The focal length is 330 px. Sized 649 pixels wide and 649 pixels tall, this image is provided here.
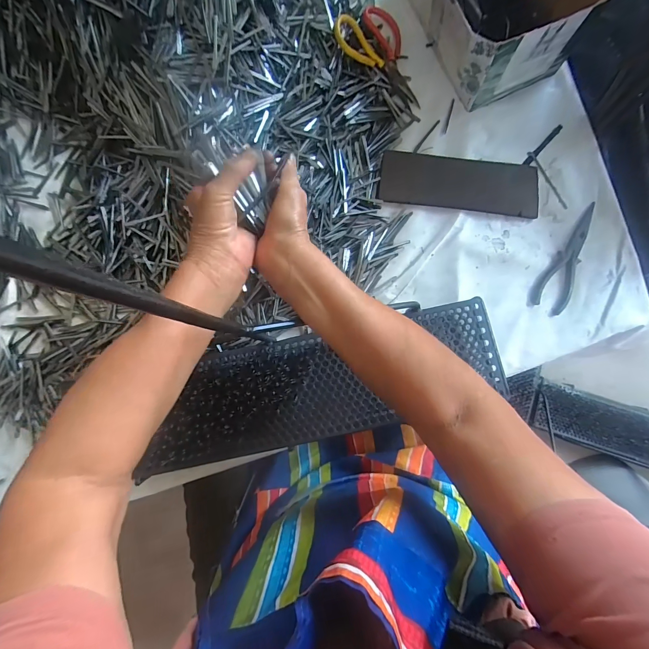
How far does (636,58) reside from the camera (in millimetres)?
426

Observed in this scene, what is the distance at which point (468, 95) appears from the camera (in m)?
0.540

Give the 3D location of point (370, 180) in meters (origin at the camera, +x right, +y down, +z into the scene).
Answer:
(0.075, -0.238, 0.549)

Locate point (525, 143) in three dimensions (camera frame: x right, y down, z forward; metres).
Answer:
(0.337, -0.304, 0.557)

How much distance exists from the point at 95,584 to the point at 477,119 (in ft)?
2.423

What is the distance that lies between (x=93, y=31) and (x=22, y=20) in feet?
0.502

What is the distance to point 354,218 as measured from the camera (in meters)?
0.541

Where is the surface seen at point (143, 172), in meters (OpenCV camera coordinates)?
(-0.282, -0.236, 0.516)

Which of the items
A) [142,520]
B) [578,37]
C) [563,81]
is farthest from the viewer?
[142,520]

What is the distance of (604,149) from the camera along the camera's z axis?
0.570 meters

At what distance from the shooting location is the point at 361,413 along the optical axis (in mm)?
450

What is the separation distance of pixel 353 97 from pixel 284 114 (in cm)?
11.8

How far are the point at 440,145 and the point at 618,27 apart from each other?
296 mm

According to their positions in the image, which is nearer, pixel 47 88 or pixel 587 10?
pixel 587 10

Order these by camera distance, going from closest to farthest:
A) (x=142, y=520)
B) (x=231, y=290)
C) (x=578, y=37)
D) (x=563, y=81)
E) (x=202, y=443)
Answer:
(x=231, y=290), (x=202, y=443), (x=578, y=37), (x=563, y=81), (x=142, y=520)

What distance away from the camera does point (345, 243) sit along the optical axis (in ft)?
1.737

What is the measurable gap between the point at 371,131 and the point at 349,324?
0.407m

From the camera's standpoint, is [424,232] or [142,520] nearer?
[424,232]

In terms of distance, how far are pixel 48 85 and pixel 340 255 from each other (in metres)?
0.545

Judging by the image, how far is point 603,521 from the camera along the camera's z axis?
0.618 feet

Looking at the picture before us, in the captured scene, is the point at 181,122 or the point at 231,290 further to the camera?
the point at 181,122

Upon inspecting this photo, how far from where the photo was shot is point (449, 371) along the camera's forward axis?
0.957 feet

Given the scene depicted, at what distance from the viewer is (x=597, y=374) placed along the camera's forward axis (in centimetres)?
103.4
